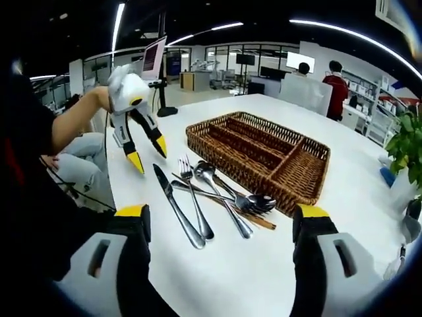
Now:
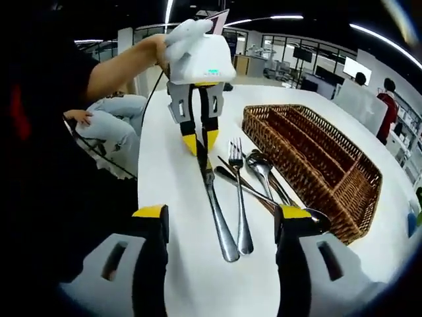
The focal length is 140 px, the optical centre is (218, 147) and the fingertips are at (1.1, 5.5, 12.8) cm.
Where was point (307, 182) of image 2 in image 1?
[246, 174]
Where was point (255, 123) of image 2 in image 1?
[196, 139]
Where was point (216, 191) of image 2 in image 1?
[175, 199]
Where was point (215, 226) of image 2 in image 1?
[181, 224]
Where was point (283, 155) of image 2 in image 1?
[223, 159]
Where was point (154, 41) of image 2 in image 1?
[96, 93]
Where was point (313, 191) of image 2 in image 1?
[253, 180]
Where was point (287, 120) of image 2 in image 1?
[225, 129]
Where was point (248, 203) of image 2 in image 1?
[201, 202]
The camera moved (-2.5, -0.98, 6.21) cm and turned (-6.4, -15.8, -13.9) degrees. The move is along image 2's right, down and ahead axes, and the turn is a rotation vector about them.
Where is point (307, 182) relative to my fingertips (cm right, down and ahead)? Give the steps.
In image 1: (246, 174)
Lens distortion: too large to triangulate
Depth ≈ 17.4 cm
Right of the camera ≈ 13.3 cm
Down from the camera ≈ 5.2 cm
From the fingertips = (right, down, depth) - fingertips = (13.3, 5.2, 17.4) - (1.1, 5.5, 12.8) = (12.2, -0.3, 4.6) cm
Between the fingers? no
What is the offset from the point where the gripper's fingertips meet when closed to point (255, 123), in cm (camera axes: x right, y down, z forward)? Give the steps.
In image 1: (196, 139)
Lens distortion: too large to triangulate
Depth ≈ 27.2 cm
Right of the camera ≈ 7.4 cm
Down from the camera ≈ -4.9 cm
From the fingertips = (right, down, depth) - fingertips = (7.4, -4.9, 27.2) - (1.1, 5.5, 12.8) = (6.3, -10.4, 14.4) cm
Between the fingers? no
